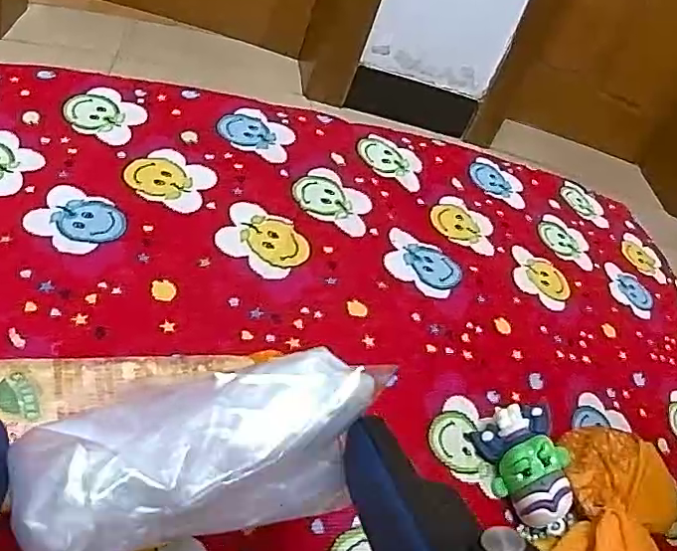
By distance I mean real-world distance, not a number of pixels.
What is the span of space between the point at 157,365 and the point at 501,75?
60.25 inches

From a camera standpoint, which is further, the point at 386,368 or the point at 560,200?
the point at 560,200

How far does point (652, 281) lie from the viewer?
344mm

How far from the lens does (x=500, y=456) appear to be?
0.204m

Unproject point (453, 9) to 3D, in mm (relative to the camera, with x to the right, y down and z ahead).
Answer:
(305, -624, 1360)

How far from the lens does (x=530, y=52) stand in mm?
1468

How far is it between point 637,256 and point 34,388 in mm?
349

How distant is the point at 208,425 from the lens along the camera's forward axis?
4.08 inches

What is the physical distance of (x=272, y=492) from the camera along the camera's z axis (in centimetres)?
11.0

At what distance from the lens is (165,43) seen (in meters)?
1.467

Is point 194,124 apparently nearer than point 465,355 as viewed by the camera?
No

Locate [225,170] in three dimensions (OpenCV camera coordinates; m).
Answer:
(-0.049, -0.046, 0.263)

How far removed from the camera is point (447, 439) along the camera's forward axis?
20.6 centimetres

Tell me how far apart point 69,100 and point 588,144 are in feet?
6.662

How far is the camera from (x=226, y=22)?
1552 mm

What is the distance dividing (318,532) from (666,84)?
215.2 cm

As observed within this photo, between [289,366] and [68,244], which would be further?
[68,244]

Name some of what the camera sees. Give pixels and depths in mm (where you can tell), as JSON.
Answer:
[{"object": "biscuit packet", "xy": [91, 379], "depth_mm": 149}, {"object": "clear plastic bag", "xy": [192, 467]}, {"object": "orange wrapper", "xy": [612, 501], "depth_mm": 193}]
